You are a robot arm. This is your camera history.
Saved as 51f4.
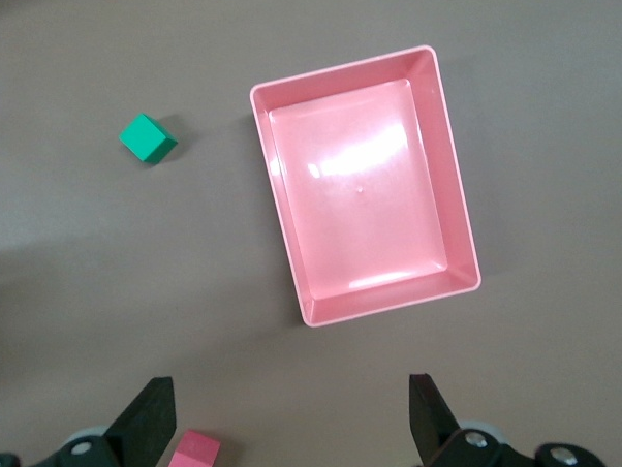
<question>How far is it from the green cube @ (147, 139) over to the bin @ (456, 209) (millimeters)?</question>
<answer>approx. 441 mm</answer>
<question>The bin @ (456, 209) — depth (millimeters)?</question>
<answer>approx. 548 mm</answer>
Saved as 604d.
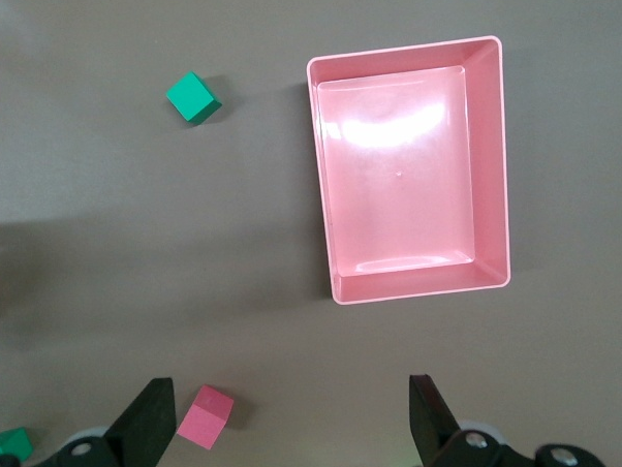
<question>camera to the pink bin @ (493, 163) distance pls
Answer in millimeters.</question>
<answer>approx. 539 mm</answer>
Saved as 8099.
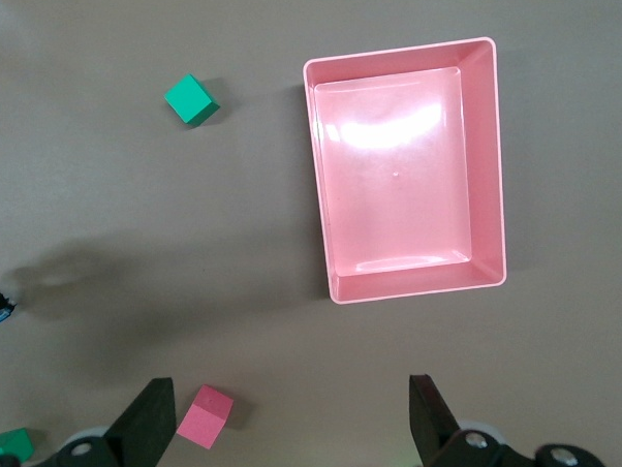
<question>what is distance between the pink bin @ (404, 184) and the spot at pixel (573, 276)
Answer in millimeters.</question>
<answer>approx. 316 mm</answer>
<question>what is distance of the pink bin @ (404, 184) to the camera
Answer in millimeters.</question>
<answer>approx. 618 mm</answer>
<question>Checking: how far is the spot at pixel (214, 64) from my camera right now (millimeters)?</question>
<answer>approx. 597 mm</answer>
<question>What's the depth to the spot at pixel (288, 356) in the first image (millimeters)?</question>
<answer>approx. 640 mm</answer>
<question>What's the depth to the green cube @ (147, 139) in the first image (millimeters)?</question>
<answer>approx. 562 mm</answer>
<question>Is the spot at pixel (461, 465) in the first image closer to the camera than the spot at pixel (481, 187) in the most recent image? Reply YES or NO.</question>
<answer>YES</answer>
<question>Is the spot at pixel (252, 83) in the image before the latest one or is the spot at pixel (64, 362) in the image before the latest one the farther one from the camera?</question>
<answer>the spot at pixel (64, 362) in the image before the latest one</answer>
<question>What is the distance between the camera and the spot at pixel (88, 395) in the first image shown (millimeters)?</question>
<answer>approx. 649 mm</answer>
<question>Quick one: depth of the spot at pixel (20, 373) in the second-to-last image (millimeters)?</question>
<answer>approx. 691 mm</answer>
